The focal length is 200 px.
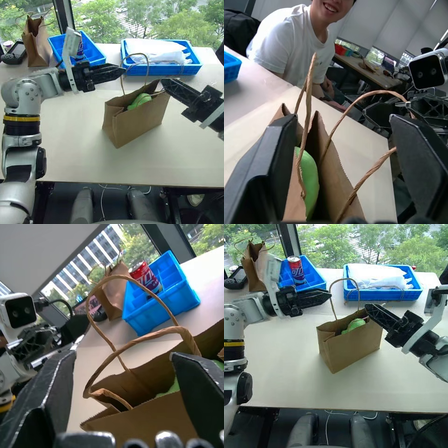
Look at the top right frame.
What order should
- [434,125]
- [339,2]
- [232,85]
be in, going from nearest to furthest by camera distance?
[434,125], [232,85], [339,2]

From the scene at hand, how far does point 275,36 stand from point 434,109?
2.309 ft

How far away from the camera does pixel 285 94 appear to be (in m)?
0.622

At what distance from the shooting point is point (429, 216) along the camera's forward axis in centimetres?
6.9

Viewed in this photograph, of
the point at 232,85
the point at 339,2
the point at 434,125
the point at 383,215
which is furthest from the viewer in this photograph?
the point at 339,2

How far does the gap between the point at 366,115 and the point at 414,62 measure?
0.337 feet

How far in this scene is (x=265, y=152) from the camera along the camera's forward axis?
2.58 inches

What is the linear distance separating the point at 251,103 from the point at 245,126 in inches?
3.75

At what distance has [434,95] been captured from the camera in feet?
0.735

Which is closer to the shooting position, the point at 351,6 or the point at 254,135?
the point at 254,135

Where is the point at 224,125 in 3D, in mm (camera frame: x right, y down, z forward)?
(-224, 28, 385)

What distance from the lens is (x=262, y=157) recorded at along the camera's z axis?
0.064m

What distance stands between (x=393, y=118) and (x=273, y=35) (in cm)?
76.3

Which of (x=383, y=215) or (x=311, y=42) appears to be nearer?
(x=383, y=215)

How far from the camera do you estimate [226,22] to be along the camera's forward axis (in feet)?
2.763

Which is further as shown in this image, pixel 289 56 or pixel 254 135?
pixel 289 56

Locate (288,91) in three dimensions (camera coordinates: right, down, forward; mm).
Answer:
(-159, -67, 655)

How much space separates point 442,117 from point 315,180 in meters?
0.155

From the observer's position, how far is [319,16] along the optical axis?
785 millimetres

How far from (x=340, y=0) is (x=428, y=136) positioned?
779 millimetres

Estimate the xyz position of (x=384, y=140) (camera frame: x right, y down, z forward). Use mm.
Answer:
(162, 98, 663)

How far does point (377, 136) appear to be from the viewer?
2.205 ft

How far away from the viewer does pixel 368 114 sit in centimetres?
22.0
